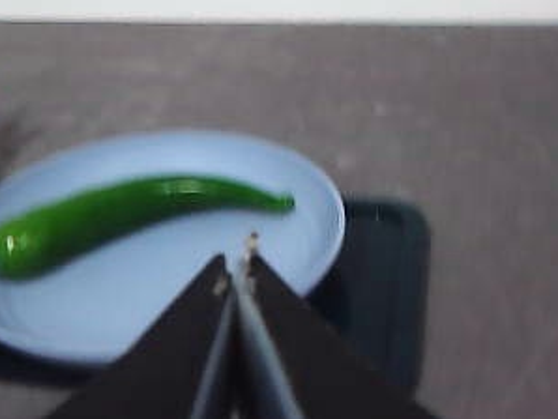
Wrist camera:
Q1. Compute the depth of the pepper seen at (130, 214) in camera coordinates. In cm, please.
A1. 45.6

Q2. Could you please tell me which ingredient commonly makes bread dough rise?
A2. Yeast.

Q3. Tell me how far it is between the pepper seen at (130, 214) and the blue plate seen at (92, 313). In cm, please.
A3. 6.7

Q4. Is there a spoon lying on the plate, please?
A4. No, there is no spoon on the plate.

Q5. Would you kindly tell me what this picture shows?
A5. It shows a green pepper on a light blue plate, with a gripper's dark jaws in the foreground.

Q6. Find the depth of the blue plate seen at (92, 313). In cm, please.
A6. 41.0

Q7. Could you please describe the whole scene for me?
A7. A long green pepper rests on a light blue plate, which overlaps a dark, flat object with rounded corners on a grey-brown surface. The dark jaws of a gripper reach in from the bottom of the picture, and the image is rather blurry.

